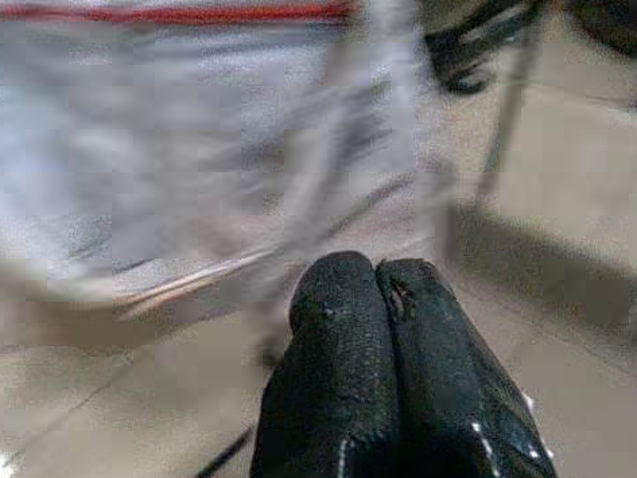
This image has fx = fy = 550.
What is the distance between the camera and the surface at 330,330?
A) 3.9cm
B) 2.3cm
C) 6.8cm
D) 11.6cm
C
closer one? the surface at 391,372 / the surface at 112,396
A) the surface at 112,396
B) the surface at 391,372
B
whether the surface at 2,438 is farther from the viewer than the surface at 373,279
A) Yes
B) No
A
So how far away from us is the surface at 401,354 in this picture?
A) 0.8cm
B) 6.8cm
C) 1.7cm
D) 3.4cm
B
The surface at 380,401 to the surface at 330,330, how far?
1.1cm
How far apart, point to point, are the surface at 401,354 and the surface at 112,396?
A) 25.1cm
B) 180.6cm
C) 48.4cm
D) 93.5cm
D
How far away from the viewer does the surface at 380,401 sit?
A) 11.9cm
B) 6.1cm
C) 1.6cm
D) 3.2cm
B
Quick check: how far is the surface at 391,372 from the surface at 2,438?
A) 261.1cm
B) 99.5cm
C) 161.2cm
B
